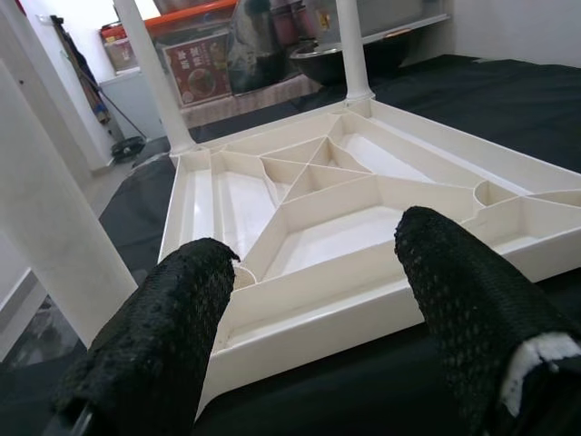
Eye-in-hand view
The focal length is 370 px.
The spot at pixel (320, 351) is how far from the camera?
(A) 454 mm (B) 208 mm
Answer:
B
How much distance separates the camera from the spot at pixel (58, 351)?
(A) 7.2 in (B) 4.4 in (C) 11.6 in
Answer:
C
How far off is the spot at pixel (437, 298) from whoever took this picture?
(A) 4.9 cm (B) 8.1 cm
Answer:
B
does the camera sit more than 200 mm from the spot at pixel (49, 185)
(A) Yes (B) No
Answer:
B
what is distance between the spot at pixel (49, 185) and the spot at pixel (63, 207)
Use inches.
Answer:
0.4 in
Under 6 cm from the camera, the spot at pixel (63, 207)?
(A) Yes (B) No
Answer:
B
